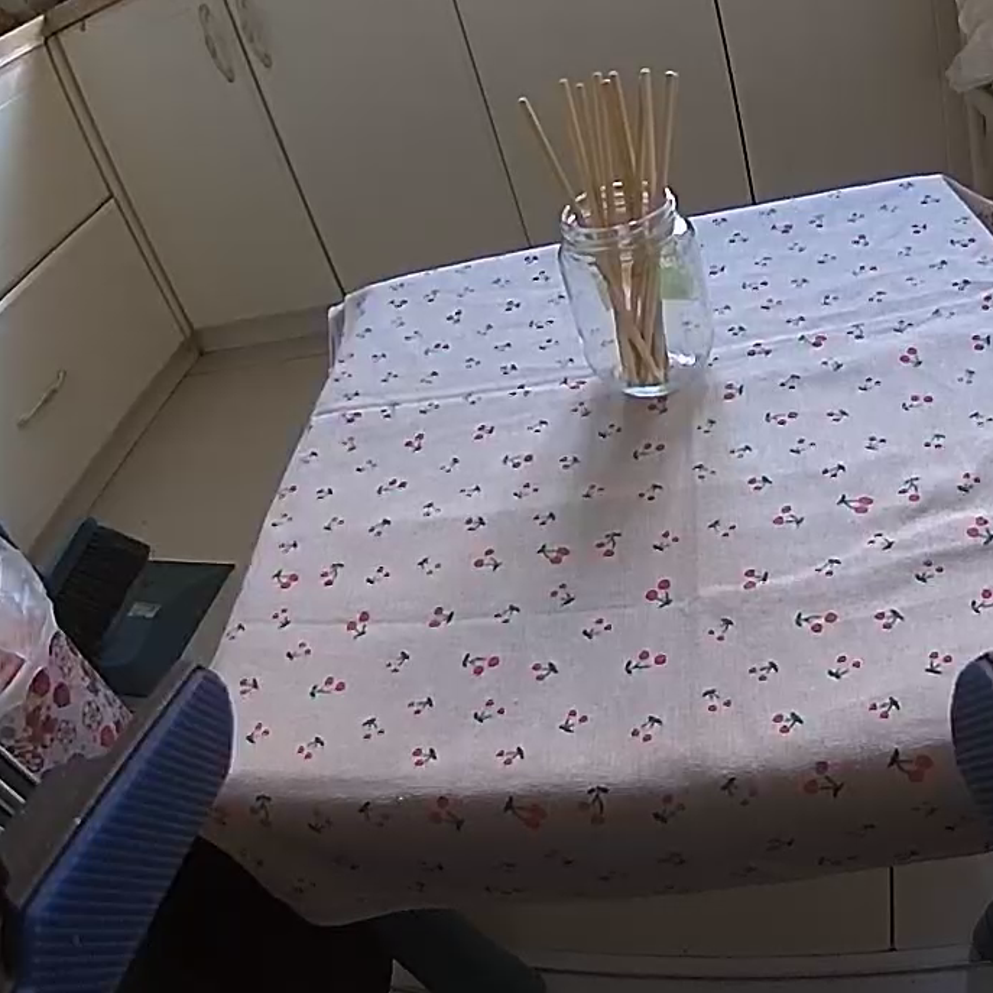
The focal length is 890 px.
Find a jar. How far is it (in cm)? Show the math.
Pixel: (630, 281)
Endpoints: (571, 312), (704, 281)
Span in pixels = sqrt((704 - 571)^2 + (312 - 281)^2) = 137 px
Real span ≈ 8.1 cm
Distance = focal length * real span / span in pixels = 890 * 8.1 / 137 = 52.6 cm
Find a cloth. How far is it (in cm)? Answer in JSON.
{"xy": [551, 632], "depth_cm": 42.2}
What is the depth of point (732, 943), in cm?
65.5
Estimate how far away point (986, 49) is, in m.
0.93
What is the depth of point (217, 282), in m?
1.58
